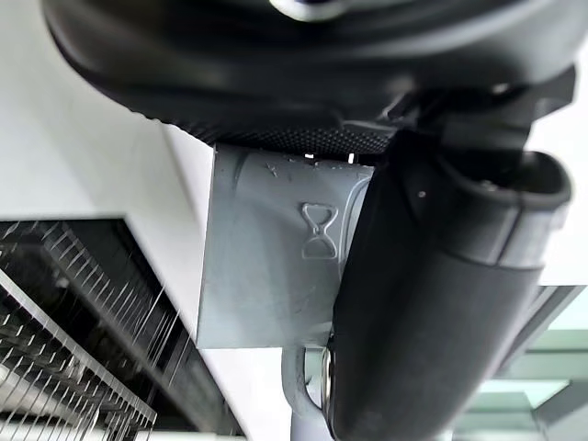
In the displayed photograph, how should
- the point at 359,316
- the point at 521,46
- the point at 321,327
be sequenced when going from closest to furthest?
the point at 521,46
the point at 359,316
the point at 321,327

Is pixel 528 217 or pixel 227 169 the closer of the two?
pixel 528 217

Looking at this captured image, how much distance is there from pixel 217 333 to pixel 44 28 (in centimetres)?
16.1

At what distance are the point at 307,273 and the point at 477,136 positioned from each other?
0.05 metres

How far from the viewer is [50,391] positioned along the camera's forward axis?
442 millimetres

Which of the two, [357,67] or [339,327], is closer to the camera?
[357,67]

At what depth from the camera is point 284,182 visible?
0.07 metres

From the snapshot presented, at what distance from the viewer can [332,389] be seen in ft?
0.26

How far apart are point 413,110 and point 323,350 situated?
73 millimetres

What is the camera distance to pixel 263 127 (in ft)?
0.20

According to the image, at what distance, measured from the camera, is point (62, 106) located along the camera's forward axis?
5.53 inches

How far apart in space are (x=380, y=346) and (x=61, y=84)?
0.611 ft

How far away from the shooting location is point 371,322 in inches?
2.28

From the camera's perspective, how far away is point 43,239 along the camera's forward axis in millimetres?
235

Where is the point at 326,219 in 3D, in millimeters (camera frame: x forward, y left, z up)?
(76, -5, 4)

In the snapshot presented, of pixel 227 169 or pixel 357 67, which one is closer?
pixel 357 67

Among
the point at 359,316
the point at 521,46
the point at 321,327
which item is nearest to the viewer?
the point at 521,46

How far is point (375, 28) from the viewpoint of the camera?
0.04 meters

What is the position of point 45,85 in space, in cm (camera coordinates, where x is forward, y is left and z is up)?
(13.5, 13.3, 7.4)

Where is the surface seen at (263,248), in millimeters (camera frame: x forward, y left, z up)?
(78, 13, -4)

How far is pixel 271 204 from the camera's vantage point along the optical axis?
0.248ft

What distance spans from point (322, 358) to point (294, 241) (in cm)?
4.2
